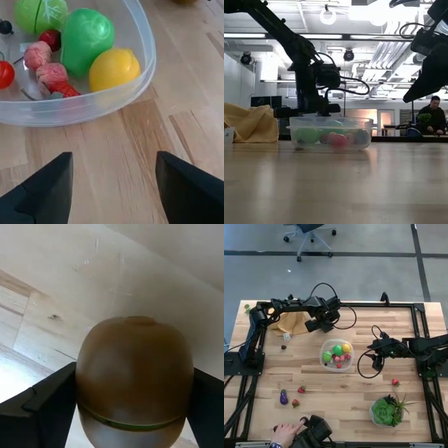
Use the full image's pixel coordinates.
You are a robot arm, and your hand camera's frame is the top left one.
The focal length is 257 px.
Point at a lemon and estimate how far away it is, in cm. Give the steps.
Position in the image: (114, 69)
Edge pixels: (88, 75), (137, 59)
Size in pixels = sqrt((137 - 88)^2 + (75 - 59)^2) = 52 px
True size ≈ 4.5 cm
Depth = focal length * true size / size in pixels = 257 * 4.5 / 52 = 22.2 cm
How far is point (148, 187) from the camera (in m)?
0.205
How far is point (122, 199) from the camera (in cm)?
19.9
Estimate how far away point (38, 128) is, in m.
0.227
